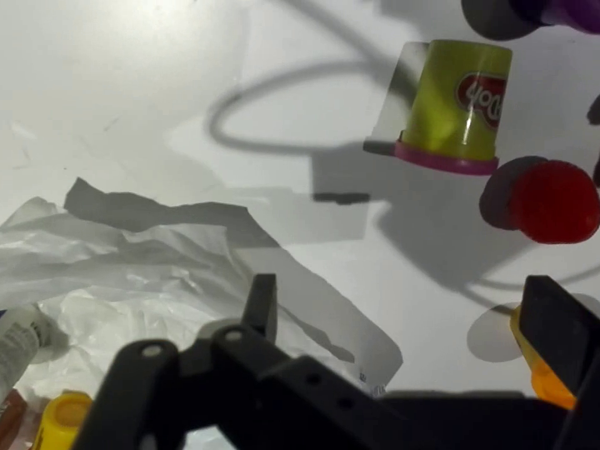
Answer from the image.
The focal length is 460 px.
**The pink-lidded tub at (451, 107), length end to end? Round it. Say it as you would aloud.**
six centimetres

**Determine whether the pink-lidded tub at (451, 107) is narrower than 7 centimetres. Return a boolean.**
true

